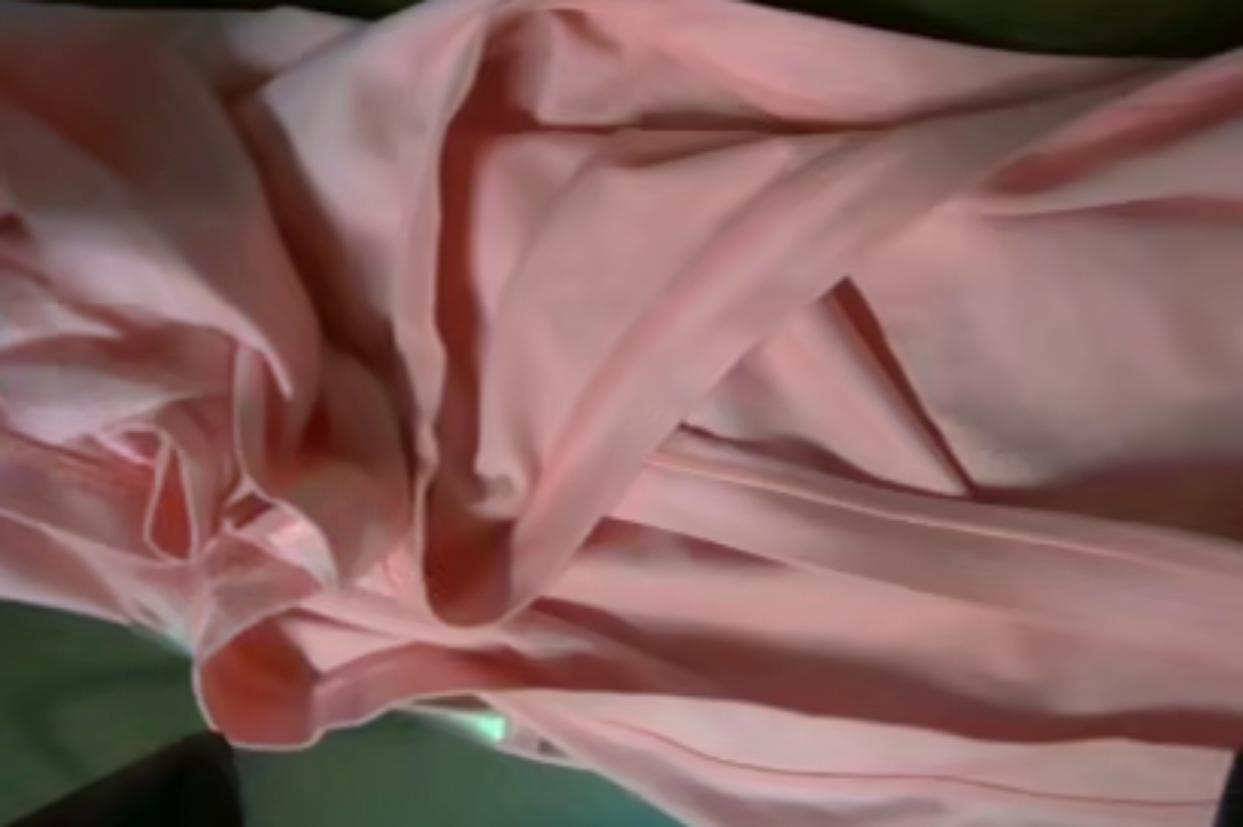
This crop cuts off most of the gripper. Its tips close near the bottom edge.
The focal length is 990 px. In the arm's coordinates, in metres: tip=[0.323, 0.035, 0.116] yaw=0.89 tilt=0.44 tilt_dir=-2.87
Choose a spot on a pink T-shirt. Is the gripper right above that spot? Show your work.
Pink T-shirt: at (770, 399)
Spot straight below the gripper: (930, 542)
Error right in the image ~ -0.034 m
Error up in the image ~ 0.026 m
Image right, in the arm's axes = (cos(yaw), sin(yaw)) = (cos(0.89), sin(0.89)) = (0.629, 0.777)
Image up, in the arm's axes = (-sin(yaw), cos(yaw)) = (-0.777, 0.629)
Move = error right * image right + error up * image up = -0.034 * (0.629, 0.777) + 0.026 * (-0.777, 0.629) = (-0.042, -0.010) m
Target = tip + move = (0.323, 0.035) + (-0.042, -0.010) = (0.281, 0.025) m
Distance to move = sqrt((-0.042)**2 + (-0.010)**2) = 0.043 m
Lined up (within 0.02 m)? 0.043 >= 0.02, so no
